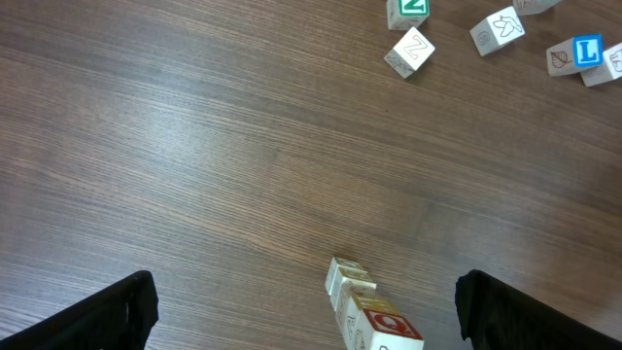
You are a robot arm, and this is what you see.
Say how the jaws should travel, in their own frame, to arrive at the pale wooden cube at pixel column 605, row 73. Answer in inches.
11.7 inches right; 1.0 inches up; 10.2 inches forward
Quick one: is the pale block at pixel column 337, row 262 leftward of the tool tip?
no
How far does the pale block at pixel column 337, row 262 lie from the point of view of this shot (inches)?
11.8 inches
